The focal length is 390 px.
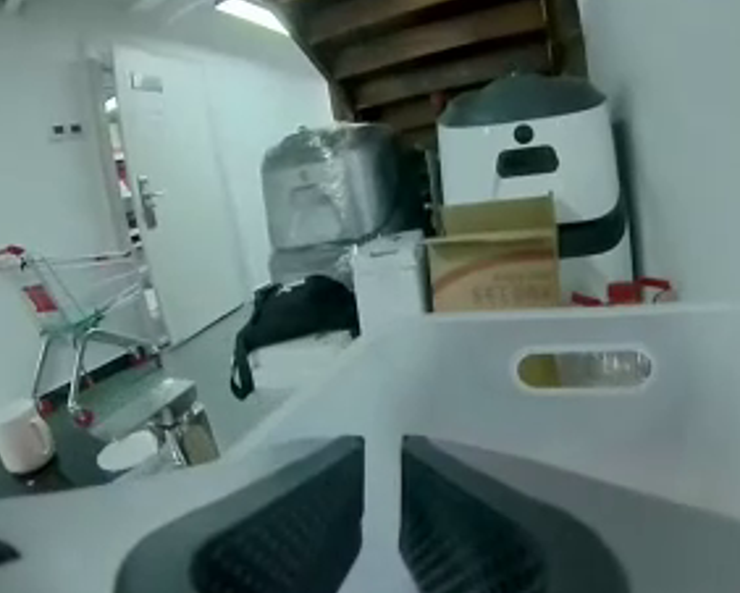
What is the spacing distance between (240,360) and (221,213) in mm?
2189

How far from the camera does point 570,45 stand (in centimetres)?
163.9

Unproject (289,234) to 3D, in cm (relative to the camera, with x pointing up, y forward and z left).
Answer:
(22.6, 144.6, 29.9)

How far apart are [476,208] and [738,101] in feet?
2.219

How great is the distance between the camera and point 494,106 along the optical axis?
968mm

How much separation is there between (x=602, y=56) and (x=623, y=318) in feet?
5.326

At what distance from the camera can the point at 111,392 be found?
1.992 metres

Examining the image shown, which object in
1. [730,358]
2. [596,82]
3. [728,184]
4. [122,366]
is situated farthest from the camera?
[122,366]

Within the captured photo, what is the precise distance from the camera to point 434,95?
1.979m

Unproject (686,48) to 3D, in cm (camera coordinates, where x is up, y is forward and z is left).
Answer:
(41.5, 48.8, -55.0)

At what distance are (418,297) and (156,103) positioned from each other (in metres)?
2.446

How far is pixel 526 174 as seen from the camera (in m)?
0.974

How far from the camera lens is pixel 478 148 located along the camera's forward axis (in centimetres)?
101.1

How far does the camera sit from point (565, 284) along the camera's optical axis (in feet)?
3.268

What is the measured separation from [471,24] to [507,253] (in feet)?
4.709

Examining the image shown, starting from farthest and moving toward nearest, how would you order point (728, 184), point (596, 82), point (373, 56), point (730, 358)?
point (373, 56) > point (596, 82) > point (728, 184) > point (730, 358)

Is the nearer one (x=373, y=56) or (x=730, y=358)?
(x=730, y=358)

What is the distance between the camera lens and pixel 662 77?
64.7 centimetres

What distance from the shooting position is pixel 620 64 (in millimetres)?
988

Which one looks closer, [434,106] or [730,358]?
[730,358]

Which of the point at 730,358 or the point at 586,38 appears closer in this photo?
the point at 730,358

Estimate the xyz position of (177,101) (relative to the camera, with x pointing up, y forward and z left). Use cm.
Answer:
(136.3, 247.5, 139.9)

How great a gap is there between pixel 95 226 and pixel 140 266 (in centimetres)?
36.8
